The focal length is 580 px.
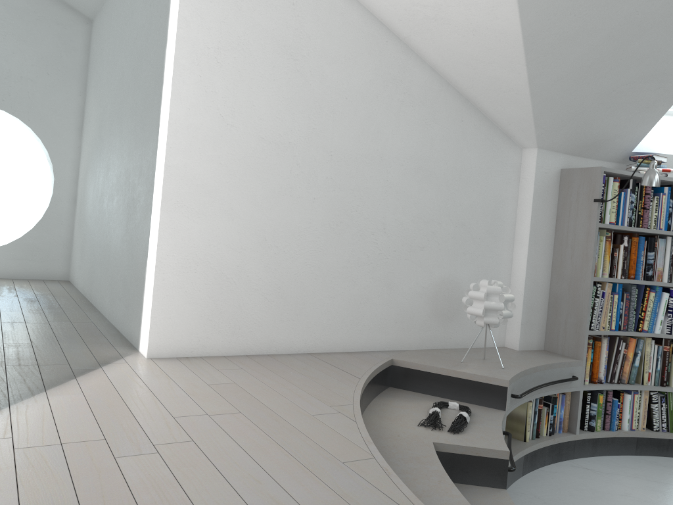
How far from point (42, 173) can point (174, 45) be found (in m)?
7.33

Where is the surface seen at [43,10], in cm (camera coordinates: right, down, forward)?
(-283, -216, 563)

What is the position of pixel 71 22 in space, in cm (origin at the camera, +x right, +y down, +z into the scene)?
(-262, -210, 576)

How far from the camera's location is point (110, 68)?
466 cm

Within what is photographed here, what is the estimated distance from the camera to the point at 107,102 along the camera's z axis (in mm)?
4671

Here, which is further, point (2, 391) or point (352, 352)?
point (352, 352)

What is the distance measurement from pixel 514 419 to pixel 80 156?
15.4 feet

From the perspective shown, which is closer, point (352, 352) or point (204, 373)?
point (204, 373)

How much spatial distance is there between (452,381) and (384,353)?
48 centimetres

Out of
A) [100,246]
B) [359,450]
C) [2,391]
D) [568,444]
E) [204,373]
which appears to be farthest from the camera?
[100,246]

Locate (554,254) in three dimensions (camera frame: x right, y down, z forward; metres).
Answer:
(1.63, 0.14, 4.35)

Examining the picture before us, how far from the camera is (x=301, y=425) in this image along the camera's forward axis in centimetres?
219

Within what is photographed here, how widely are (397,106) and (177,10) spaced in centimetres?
145

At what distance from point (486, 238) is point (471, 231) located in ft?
0.50

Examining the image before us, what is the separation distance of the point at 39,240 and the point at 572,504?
5.10m

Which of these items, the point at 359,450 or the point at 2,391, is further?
the point at 2,391

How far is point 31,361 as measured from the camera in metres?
2.73

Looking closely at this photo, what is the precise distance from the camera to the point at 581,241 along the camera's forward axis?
4150 millimetres

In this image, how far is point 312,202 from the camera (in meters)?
3.44

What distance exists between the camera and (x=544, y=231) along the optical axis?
4.31 m

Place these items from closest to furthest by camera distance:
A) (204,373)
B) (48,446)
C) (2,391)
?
1. (48,446)
2. (2,391)
3. (204,373)

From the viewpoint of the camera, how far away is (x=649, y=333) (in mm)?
4280

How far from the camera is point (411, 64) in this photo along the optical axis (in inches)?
148
